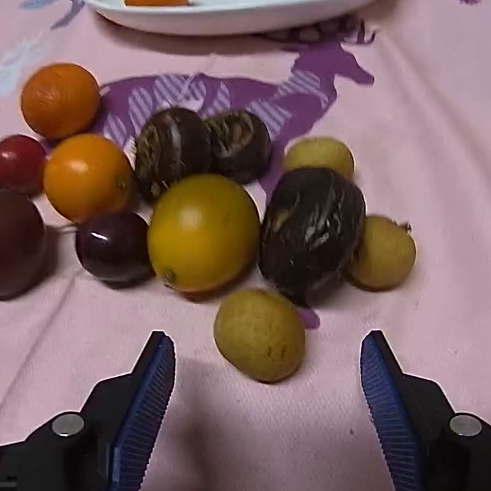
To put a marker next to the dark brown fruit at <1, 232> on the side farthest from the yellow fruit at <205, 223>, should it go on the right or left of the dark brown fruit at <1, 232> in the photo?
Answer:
left
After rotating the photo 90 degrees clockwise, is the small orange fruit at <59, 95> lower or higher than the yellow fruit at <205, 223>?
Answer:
higher
